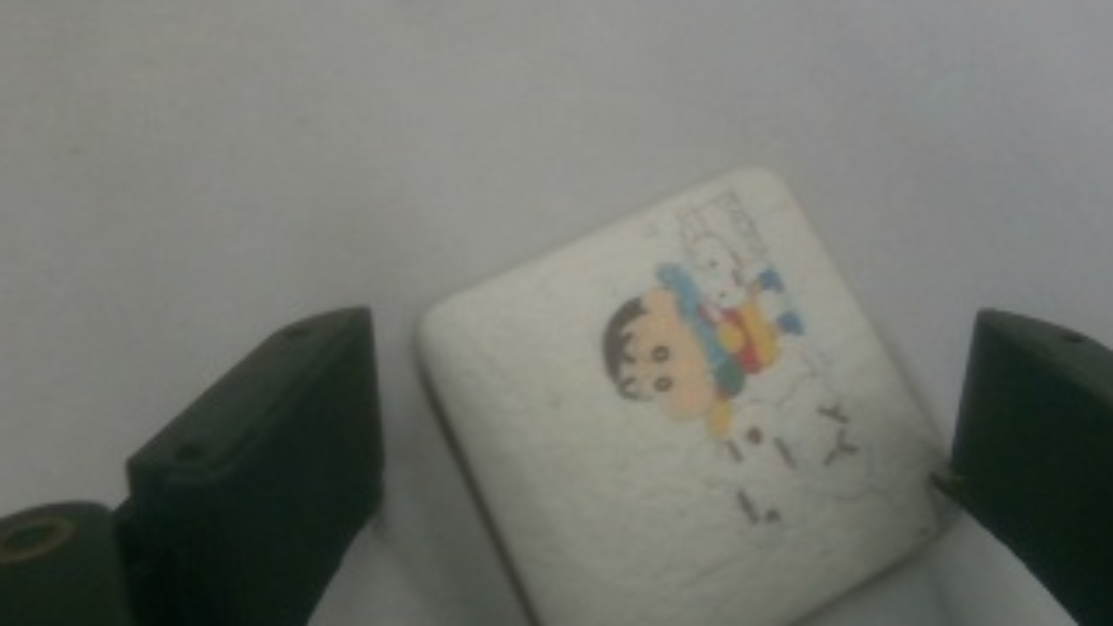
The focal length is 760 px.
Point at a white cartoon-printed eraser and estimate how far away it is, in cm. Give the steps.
Position in the image: (698, 445)
Edges: (590, 240), (782, 625)
Span in the image = √((782 − 590)² + (625 − 240)²) = 430 px
True span ≈ 5.9 cm
Distance = focal length × true span / span in the image = 760 × 5.9 / 430 = 10.4 cm
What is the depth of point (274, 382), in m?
0.07
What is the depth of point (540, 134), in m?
0.12
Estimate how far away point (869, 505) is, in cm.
10.5
